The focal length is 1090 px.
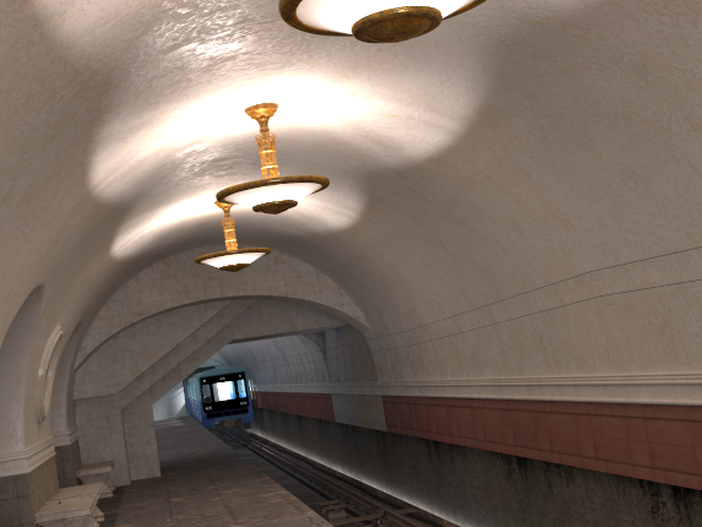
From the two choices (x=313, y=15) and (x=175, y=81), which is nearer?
(x=313, y=15)

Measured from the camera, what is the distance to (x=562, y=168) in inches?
350

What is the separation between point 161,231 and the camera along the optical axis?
1516 cm

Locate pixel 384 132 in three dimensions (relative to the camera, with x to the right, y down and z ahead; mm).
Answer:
(311, -1234, 10328)

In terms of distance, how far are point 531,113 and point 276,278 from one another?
11.1 meters

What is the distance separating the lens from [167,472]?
21.4m

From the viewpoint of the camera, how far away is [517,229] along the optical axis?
10661 millimetres

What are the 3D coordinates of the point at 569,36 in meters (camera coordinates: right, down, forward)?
(1.39, -1.44, 7.00)

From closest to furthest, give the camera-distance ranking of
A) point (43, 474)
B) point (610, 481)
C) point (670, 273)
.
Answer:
point (670, 273)
point (610, 481)
point (43, 474)

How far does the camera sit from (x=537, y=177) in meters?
9.38

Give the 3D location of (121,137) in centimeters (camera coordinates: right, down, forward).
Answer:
(-181, -99, 854)

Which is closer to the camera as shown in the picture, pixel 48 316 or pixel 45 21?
pixel 45 21

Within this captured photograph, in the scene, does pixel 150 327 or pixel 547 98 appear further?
pixel 150 327

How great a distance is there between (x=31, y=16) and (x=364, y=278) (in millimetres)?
12526

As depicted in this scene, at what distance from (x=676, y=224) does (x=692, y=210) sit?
1.02 feet

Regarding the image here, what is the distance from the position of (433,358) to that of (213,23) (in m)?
9.75

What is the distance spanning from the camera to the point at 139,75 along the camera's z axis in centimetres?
720

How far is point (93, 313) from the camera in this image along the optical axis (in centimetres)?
1754

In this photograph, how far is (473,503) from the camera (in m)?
15.3

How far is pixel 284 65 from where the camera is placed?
841 cm

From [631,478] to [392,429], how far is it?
9.65 m

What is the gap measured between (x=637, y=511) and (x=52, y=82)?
6.75 m

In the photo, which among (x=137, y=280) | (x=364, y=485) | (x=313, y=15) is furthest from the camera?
(x=364, y=485)
